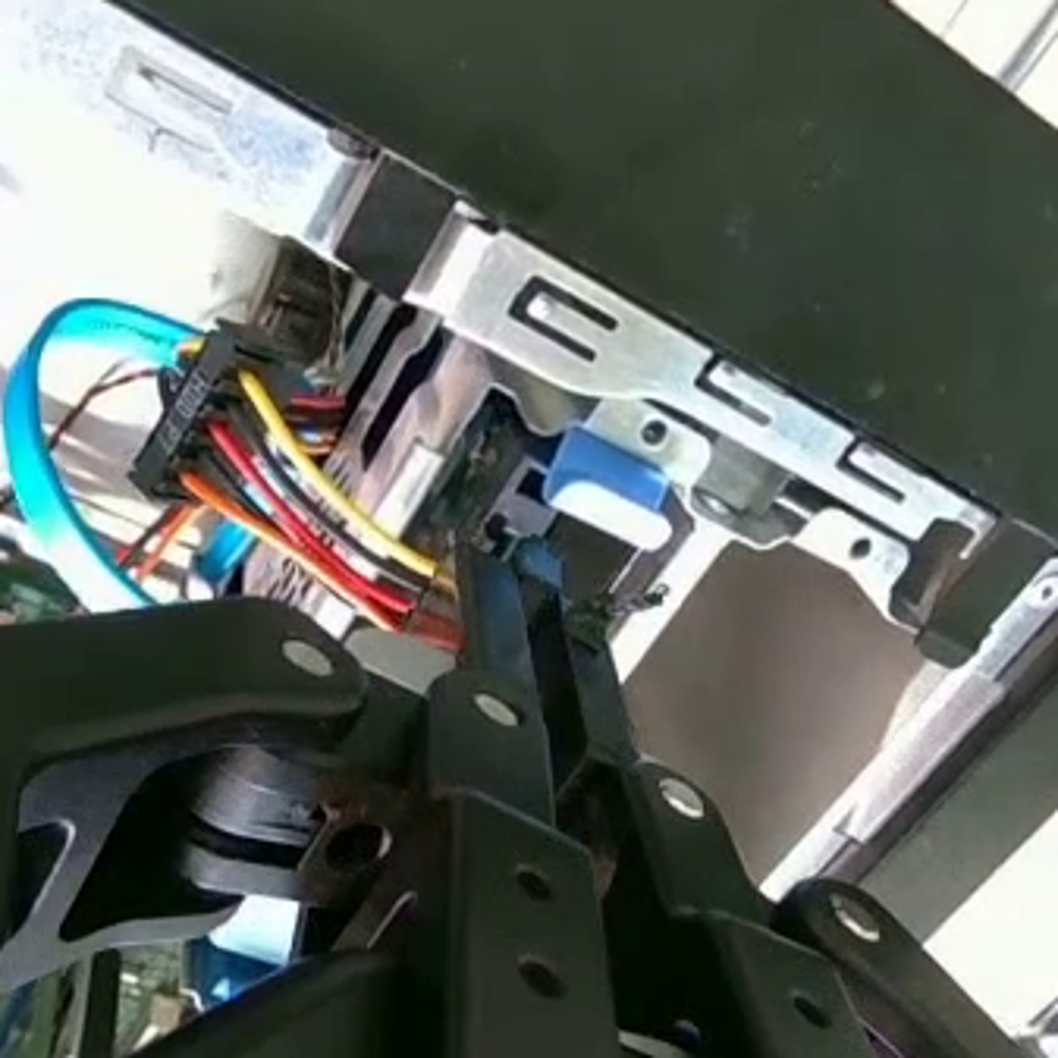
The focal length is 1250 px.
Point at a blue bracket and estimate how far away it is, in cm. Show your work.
Location: (623, 491)
Edges: (551, 460), (667, 516)
Span in pixels = sqrt((667 - 551)**2 + (516 - 460)**2) = 129 px
Actual span ~ 1.7 cm
Depth = focal length * actual span / span in pixels = 1250 * 1.7 / 129 = 16.5 cm
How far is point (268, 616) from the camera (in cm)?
11.6
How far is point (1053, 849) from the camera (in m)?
0.438
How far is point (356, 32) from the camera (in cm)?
11.7
